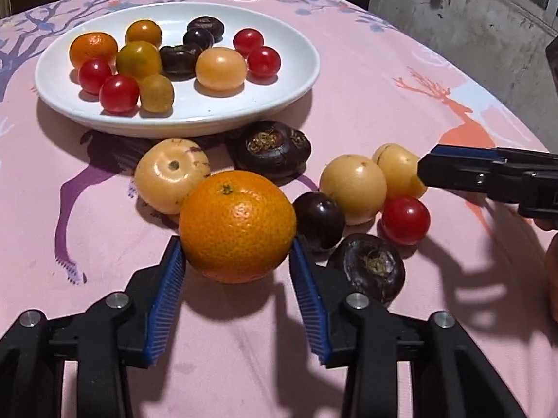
Query: From the camera's view, which of the two is not the leftmost: the yellow fruit near (350, 180) or the tangerine near (236, 219)?
Result: The yellow fruit
Query: In a mirror-image copy of the picture, is the yellow fruit near (350, 180) farther left than the tangerine near (236, 219)?
Result: Yes
